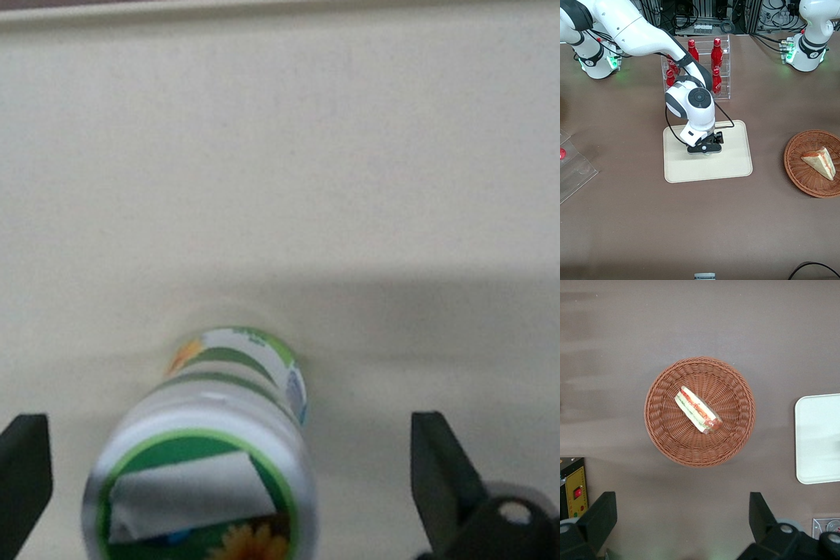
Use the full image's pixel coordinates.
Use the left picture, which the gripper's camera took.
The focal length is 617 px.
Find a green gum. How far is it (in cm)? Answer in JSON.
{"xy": [203, 490], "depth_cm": 12.8}
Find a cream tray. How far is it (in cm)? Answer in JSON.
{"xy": [393, 142], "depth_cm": 21.6}
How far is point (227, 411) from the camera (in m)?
0.132
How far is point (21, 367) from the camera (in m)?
0.226
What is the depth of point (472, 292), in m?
0.218
